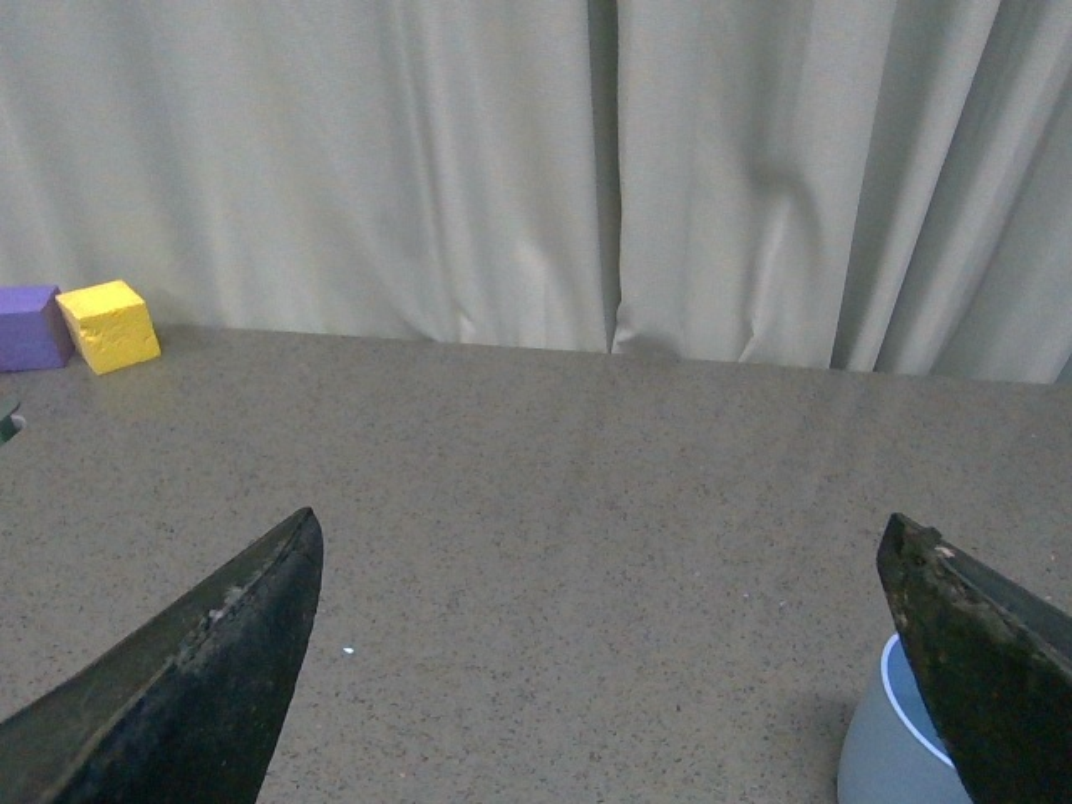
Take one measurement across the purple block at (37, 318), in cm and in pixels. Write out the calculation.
Actual size ≈ 7.8 cm
Endpoints: (37, 287), (37, 369)
Size in the image = 369 - 287 = 82 px
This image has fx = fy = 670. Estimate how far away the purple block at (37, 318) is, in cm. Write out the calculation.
Distance = focal length * actual size / size in the image = 670 * 7.8 / 82 = 63.7 cm
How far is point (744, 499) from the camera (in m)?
0.517
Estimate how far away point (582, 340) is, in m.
0.696
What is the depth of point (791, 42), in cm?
54.0
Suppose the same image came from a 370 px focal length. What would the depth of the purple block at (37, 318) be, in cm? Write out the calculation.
Distance = focal length * actual size / size in the image = 370 * 7.8 / 82 = 35.2 cm
